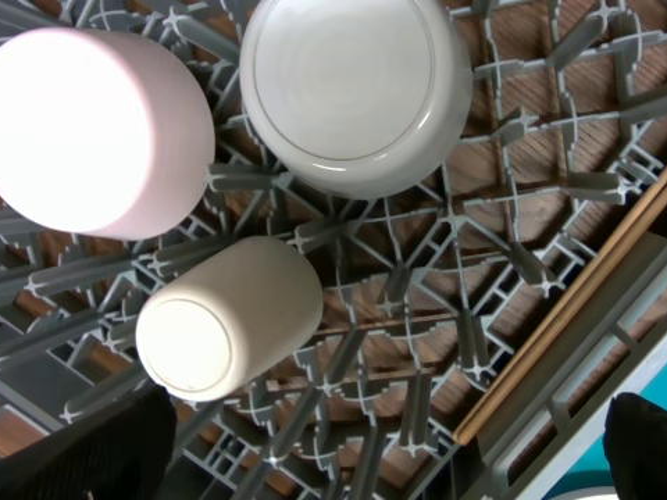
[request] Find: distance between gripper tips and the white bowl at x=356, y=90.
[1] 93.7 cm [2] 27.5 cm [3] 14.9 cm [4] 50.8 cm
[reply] [3] 14.9 cm
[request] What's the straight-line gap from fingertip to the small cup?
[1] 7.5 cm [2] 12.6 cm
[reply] [2] 12.6 cm
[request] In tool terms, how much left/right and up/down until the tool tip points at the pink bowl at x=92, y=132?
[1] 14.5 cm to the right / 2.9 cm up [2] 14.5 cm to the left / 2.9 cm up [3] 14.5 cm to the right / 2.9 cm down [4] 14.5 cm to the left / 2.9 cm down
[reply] [2] 14.5 cm to the left / 2.9 cm up
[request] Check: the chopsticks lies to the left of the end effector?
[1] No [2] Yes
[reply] [1] No
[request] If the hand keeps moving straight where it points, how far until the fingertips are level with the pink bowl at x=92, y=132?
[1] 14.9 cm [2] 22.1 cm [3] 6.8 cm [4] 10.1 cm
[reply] [1] 14.9 cm
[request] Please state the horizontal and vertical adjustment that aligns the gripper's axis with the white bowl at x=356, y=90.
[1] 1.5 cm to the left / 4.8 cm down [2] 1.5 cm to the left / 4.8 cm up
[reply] [2] 1.5 cm to the left / 4.8 cm up
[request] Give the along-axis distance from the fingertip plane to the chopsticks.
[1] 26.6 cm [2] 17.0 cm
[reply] [2] 17.0 cm
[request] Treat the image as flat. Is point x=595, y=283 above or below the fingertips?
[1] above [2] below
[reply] [1] above
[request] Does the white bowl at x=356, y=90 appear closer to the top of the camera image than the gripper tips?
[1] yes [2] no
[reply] [1] yes
